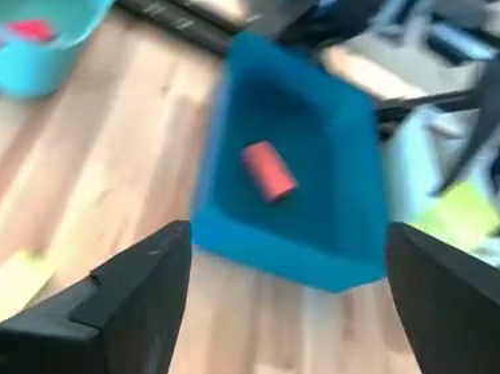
**Question:** In the camera's frame, what displacement brings the orange block @ column 268, row 166 to where the blue bin @ column 276, row 245 is? Give left/right, up/down and forward/back.
[A] right 4 mm / down 63 mm / back 101 mm
[B] right 4 mm / up 63 mm / back 101 mm
**Answer:** [A]

**Question:** In this gripper camera view, is the orange block @ column 268, row 166 too wide to fit between fingers that open to 20 mm?
[A] Yes
[B] No
**Answer:** [A]

